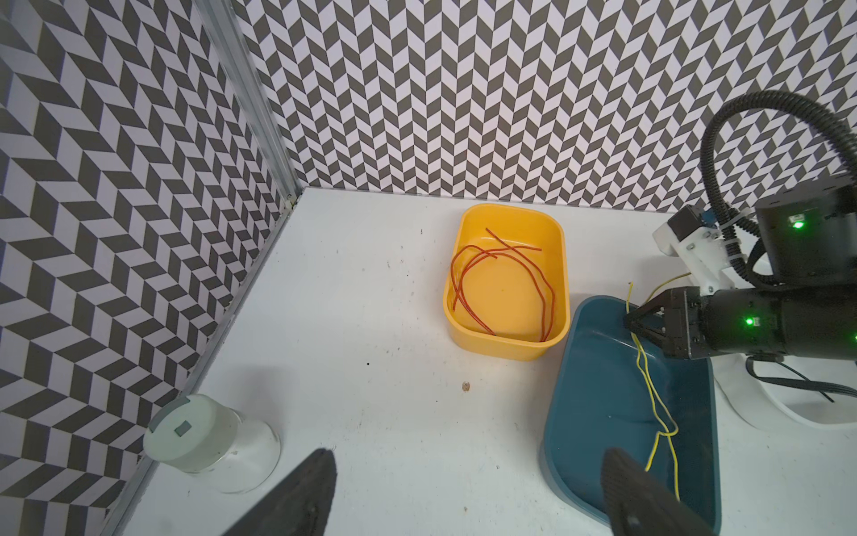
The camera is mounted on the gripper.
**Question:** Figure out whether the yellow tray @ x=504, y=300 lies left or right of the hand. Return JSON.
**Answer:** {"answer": "right"}

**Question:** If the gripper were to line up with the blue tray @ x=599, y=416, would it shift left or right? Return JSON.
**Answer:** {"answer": "right"}

